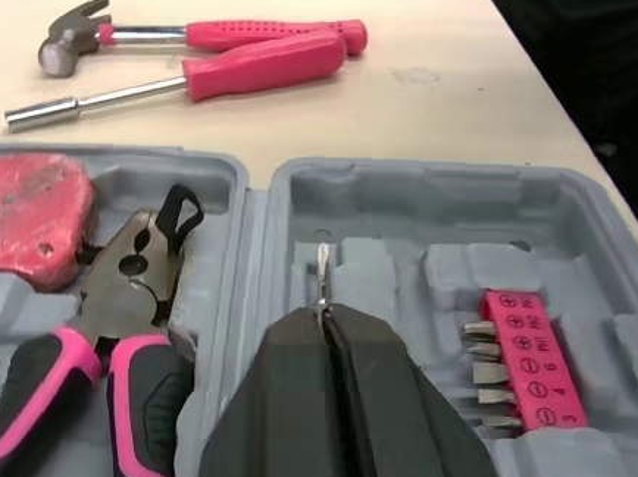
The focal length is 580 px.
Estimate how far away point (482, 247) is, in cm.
18.9
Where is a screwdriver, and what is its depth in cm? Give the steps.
Position in the image: (293, 60)
Opposite edges: (4, 117), (346, 49)
Size in pixels = sqrt((346 - 4)**2 + (117 - 49)**2) = 349 px
Real size ~ 17.6 cm
Depth = focal length * real size / size in pixels = 580 * 17.6 / 349 = 29.2 cm
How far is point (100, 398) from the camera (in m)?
0.159
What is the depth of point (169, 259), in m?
0.187
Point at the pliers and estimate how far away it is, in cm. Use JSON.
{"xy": [128, 285], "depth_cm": 17.8}
